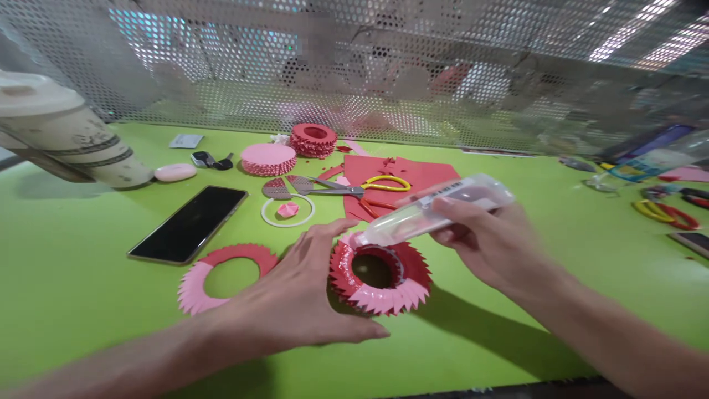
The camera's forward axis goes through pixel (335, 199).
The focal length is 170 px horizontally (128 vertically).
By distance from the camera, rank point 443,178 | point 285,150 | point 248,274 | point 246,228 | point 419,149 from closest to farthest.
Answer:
1. point 248,274
2. point 246,228
3. point 285,150
4. point 443,178
5. point 419,149

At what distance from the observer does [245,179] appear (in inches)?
13.85

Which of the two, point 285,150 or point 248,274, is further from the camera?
point 285,150

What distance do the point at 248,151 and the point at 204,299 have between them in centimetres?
32.4

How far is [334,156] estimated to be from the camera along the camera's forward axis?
44.9cm

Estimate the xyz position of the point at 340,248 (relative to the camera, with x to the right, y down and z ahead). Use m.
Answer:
(0.006, 0.076, 0.202)

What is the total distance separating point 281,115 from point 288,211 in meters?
0.469

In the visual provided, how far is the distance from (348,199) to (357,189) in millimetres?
37

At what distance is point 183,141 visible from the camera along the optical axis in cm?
41.0

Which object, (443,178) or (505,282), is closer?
(505,282)

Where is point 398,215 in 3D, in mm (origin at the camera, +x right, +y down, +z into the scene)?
(67, 23, 182)

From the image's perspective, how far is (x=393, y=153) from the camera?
49.8 cm

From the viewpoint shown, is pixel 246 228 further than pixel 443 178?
No

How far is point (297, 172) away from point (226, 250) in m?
0.237

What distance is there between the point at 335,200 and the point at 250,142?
331 millimetres

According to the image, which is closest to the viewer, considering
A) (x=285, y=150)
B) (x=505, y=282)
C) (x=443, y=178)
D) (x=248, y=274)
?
(x=505, y=282)

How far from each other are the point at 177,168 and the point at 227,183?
93 millimetres

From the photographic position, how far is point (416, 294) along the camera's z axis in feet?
0.558

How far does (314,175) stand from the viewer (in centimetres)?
38.2

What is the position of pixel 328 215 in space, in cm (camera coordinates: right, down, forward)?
(-1.0, 3.7, 30.9)

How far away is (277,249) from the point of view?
24.9 cm

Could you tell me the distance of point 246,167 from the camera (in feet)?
1.160

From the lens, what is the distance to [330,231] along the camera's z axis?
0.166 metres
